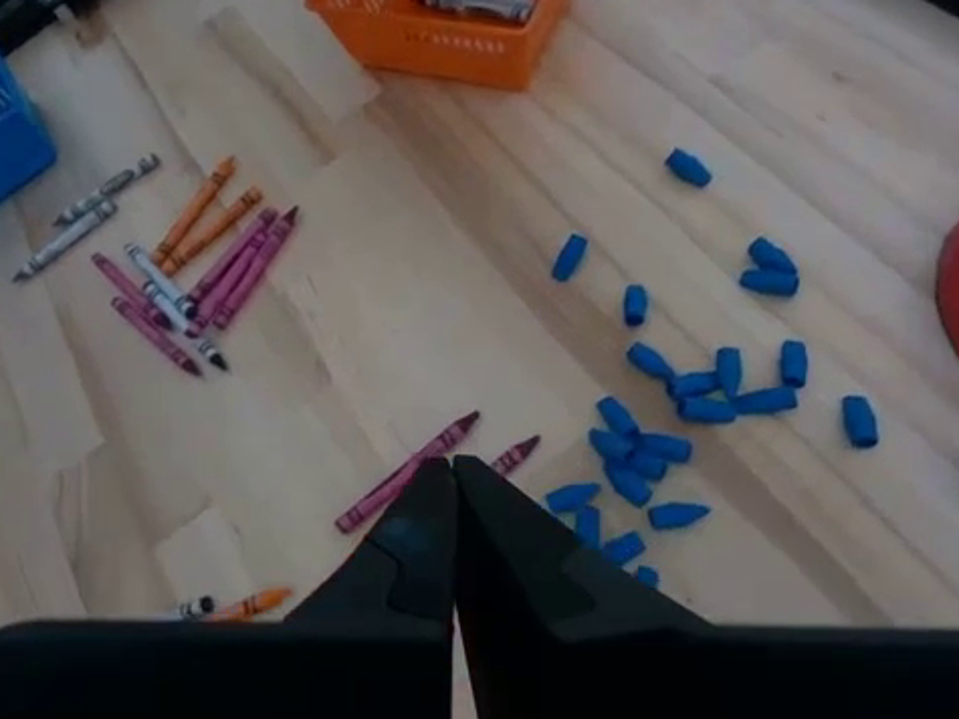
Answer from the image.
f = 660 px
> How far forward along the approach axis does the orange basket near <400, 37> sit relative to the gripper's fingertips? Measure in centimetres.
35.7 centimetres along the approach axis.
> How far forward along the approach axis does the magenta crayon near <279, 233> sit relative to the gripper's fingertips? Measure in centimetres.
32.3 centimetres along the approach axis.
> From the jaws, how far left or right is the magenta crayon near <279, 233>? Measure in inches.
Looks like 3.1 inches left.
